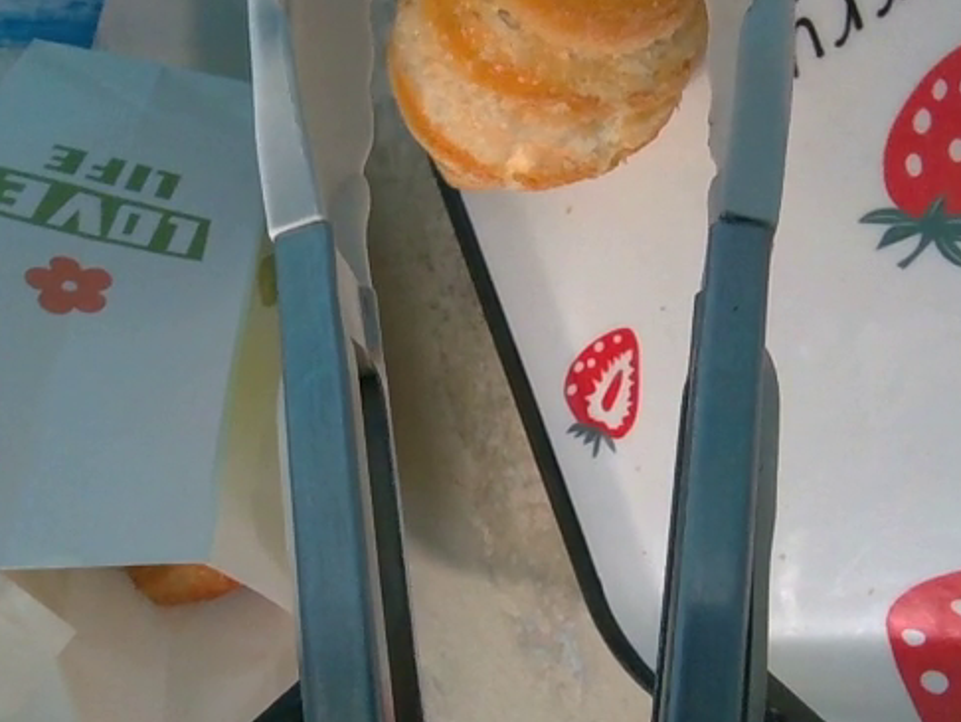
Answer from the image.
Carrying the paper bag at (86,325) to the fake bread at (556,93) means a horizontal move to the right in the frame.
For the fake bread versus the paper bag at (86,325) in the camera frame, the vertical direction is up.
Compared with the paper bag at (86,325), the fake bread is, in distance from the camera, closer.
